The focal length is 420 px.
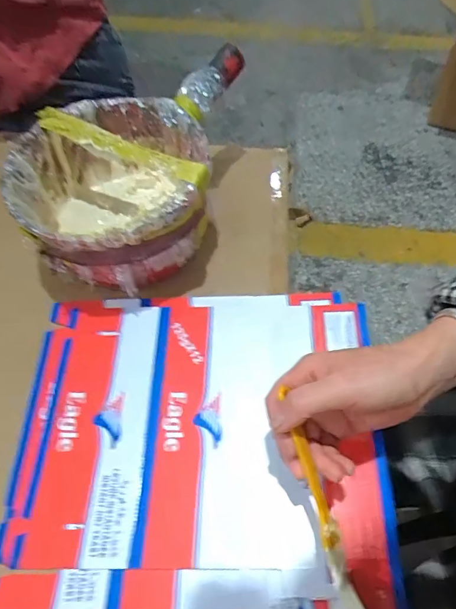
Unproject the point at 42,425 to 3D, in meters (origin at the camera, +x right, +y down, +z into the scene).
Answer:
(-0.162, 0.107, 0.374)

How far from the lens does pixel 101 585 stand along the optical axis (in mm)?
297

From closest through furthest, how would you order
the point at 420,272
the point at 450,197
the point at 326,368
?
the point at 326,368
the point at 420,272
the point at 450,197

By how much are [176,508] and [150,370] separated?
12.8 centimetres

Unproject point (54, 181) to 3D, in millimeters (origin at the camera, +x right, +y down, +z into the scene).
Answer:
(-180, -125, 478)

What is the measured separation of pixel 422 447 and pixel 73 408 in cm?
31.7

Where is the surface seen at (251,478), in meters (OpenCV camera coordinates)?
(0.019, 0.143, 0.333)

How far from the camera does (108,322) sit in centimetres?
43.3

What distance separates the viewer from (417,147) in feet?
6.107

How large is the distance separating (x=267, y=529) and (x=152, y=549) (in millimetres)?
89

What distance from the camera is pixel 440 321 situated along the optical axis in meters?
0.299

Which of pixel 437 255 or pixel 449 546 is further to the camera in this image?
pixel 437 255

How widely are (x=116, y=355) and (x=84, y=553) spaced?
17.1 centimetres

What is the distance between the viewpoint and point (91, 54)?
72.5cm

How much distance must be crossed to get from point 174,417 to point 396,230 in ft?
4.673

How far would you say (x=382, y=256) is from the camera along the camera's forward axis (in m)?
1.536

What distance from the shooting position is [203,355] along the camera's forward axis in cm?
40.4

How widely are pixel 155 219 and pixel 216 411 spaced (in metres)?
0.174

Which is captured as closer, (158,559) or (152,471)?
(158,559)

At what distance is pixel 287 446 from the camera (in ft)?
0.934

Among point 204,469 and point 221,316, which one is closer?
point 204,469

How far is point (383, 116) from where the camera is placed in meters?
2.080

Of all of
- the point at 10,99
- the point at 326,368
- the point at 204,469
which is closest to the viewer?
the point at 326,368
